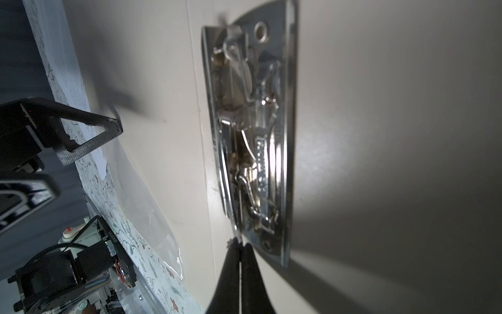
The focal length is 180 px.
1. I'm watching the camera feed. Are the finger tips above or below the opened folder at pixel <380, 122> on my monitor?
below
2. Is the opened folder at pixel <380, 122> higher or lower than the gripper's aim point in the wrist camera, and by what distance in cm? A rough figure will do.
up: 7 centimetres
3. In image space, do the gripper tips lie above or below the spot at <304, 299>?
above
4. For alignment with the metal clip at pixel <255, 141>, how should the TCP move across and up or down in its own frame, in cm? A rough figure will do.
right: 1 centimetre; up: 6 centimetres
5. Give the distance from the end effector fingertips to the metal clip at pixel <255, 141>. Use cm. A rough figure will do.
approx. 6 centimetres
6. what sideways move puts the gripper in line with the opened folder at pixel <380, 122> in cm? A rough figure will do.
right: 4 centimetres
